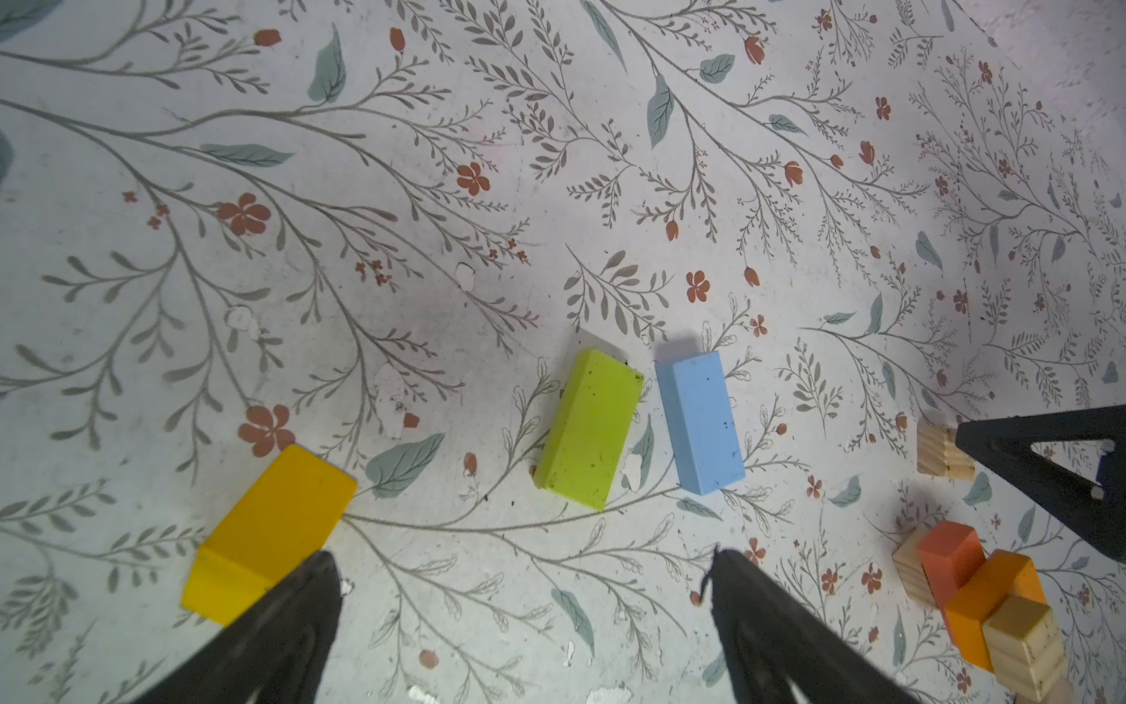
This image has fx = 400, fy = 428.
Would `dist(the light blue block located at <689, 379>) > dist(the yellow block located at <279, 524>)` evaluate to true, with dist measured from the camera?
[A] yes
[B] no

A

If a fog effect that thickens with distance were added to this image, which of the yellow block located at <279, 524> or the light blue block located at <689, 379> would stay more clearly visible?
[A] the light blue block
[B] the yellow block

B

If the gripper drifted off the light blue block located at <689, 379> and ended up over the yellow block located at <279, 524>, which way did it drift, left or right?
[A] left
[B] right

A

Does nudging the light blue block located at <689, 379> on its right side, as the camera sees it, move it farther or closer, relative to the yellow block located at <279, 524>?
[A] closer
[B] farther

A

